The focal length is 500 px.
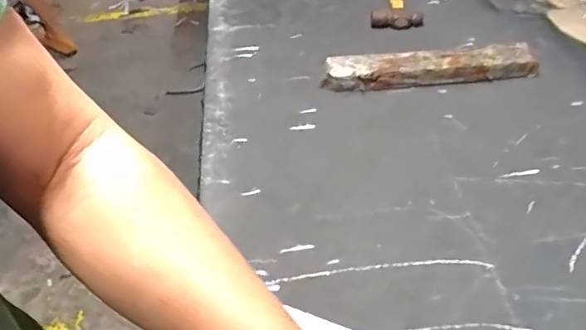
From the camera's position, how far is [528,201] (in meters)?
0.50

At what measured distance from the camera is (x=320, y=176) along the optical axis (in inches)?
21.14

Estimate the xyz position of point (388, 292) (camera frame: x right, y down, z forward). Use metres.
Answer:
(0.083, 0.110, 0.433)

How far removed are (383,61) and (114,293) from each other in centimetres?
44.8

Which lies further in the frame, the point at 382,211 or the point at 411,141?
the point at 411,141

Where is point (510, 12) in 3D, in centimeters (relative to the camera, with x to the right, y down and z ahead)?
(32.2, -22.6, 74.1)

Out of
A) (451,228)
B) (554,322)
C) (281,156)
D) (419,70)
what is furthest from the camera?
(419,70)

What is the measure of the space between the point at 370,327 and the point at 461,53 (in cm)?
38.2

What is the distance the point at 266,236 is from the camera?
0.48m

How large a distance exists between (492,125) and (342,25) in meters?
0.30

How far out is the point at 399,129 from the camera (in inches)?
22.91

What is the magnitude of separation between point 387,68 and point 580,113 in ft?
0.79

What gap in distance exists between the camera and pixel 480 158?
547 millimetres

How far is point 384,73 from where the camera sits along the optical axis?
0.63 m

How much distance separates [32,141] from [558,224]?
17.82 inches

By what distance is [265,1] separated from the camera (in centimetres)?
83.4

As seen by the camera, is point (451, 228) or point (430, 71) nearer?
point (451, 228)

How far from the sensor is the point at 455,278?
1.445ft

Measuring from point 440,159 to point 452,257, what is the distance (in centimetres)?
13.3

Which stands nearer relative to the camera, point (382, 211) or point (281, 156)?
point (382, 211)

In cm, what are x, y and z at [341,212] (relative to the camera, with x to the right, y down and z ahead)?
(4.8, 4.7, 49.6)

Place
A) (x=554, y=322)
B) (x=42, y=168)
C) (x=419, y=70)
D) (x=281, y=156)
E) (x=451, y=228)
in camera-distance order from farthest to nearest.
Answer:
(x=419, y=70), (x=281, y=156), (x=451, y=228), (x=554, y=322), (x=42, y=168)

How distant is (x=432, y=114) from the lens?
1.974 ft
